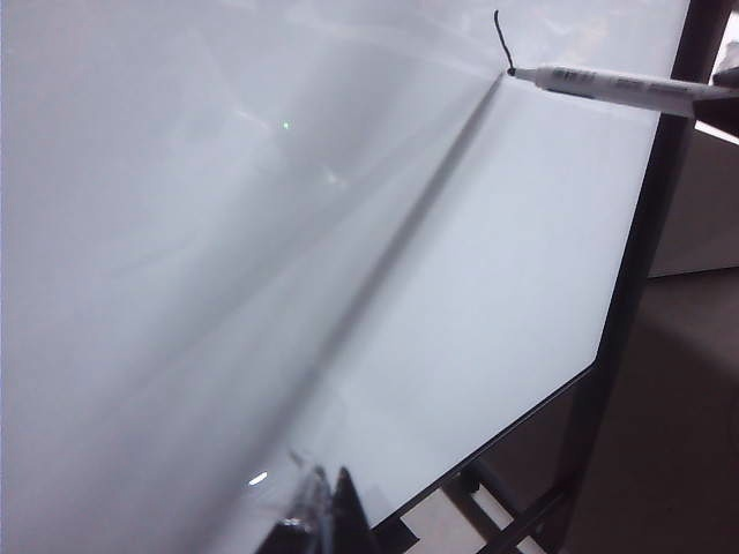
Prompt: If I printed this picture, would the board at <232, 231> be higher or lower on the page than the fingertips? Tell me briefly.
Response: The board at <232, 231> is higher in the picture.

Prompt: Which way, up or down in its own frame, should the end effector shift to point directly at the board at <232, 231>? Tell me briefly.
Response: The gripper should go down.

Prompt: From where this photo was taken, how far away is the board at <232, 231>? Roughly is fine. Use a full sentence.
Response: Looking through the camera, the board at <232, 231> is about 0.26 m away.

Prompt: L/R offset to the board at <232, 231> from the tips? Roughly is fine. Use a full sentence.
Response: In the left-right direction, the board at <232, 231> is displaced from the claw by 0.07 m left.

